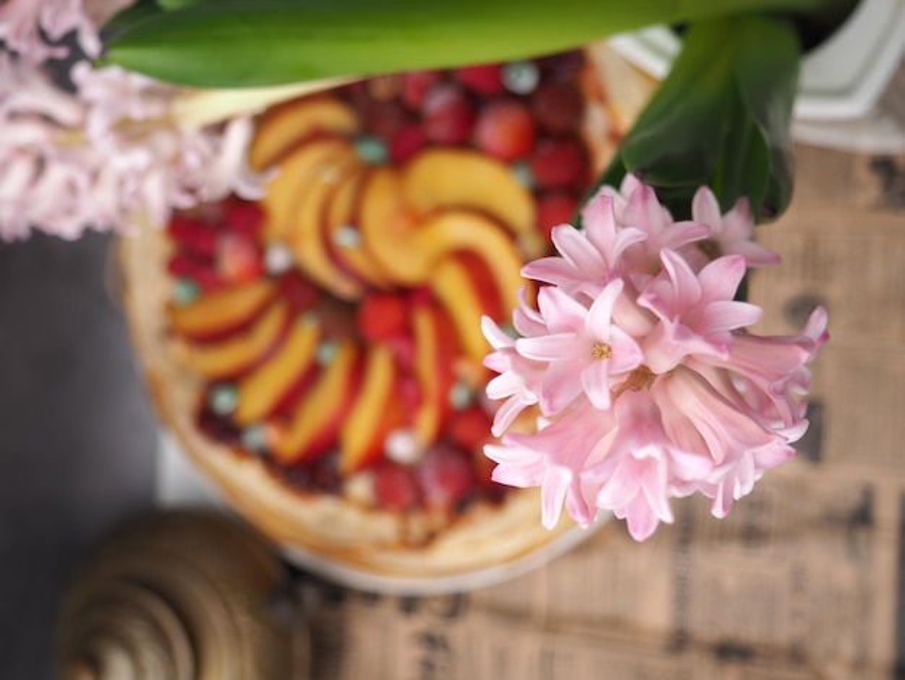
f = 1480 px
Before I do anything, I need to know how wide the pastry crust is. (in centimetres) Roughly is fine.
Edge to edge, the pastry crust spans 27 centimeters.
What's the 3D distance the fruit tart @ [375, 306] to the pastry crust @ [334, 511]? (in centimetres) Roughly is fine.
The segment joining the fruit tart @ [375, 306] and the pastry crust @ [334, 511] has a length of 10 centimeters.
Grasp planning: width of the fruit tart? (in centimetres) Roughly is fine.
To fit around the fruit tart, the fingers should spread 23 centimeters.
